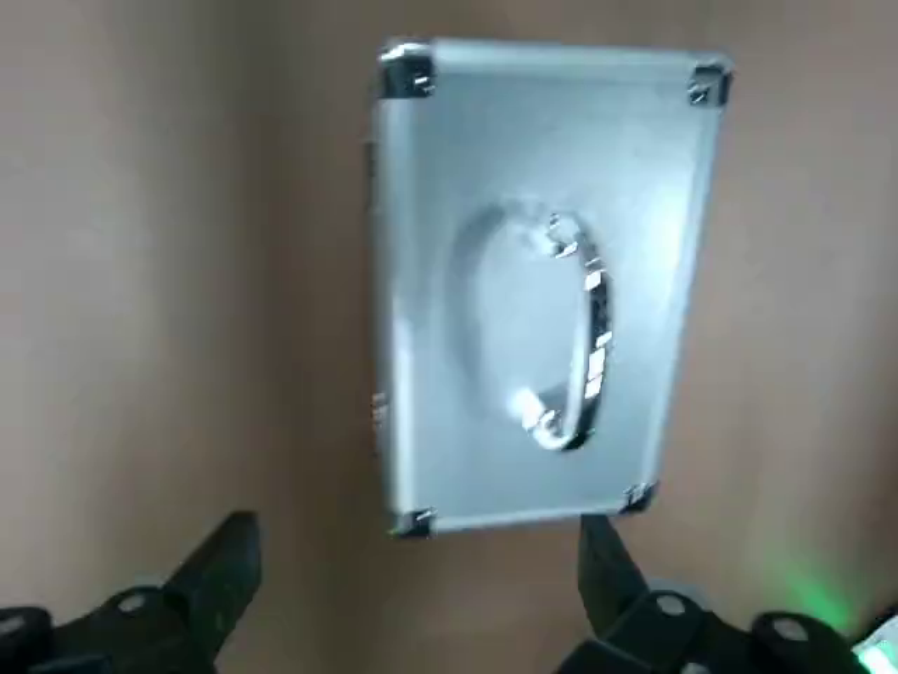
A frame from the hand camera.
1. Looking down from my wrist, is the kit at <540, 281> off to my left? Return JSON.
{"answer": false}
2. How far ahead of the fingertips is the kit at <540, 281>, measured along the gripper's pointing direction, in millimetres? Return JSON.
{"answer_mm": 113}
